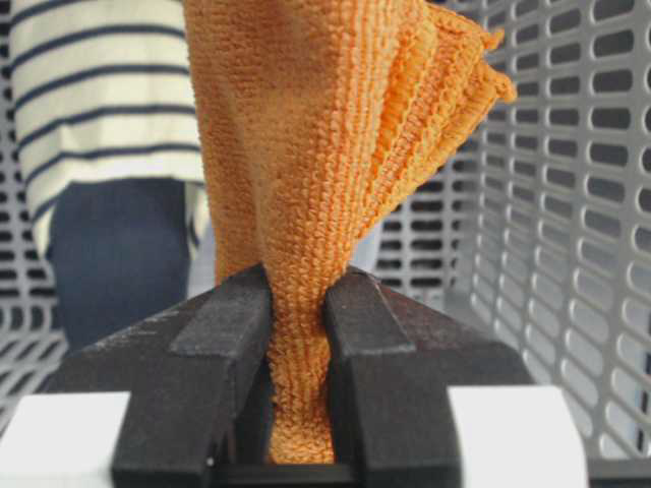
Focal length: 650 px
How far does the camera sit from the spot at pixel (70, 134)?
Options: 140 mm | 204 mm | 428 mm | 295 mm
295 mm
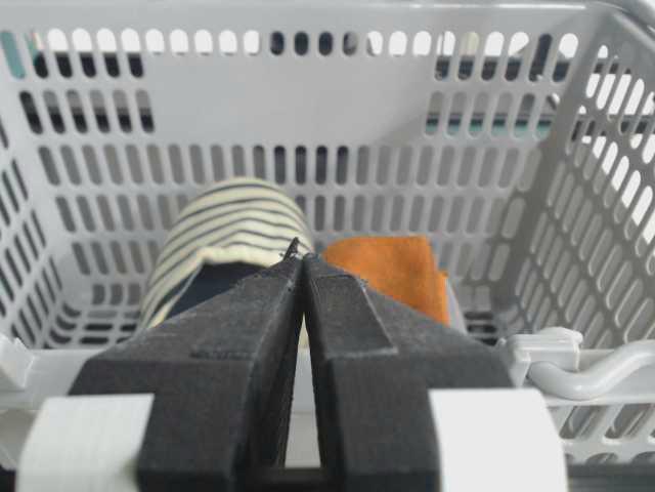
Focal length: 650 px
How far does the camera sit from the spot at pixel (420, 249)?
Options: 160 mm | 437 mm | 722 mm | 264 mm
437 mm
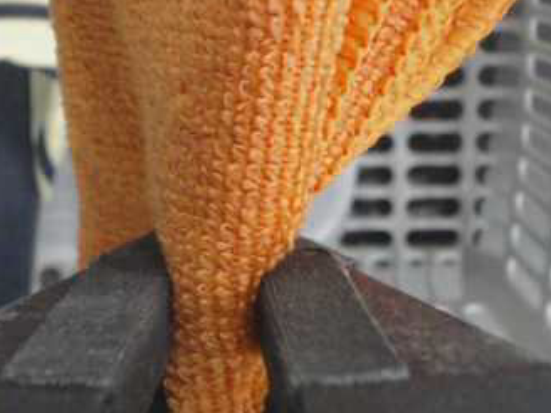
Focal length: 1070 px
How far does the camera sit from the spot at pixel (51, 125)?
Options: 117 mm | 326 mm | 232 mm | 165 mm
326 mm
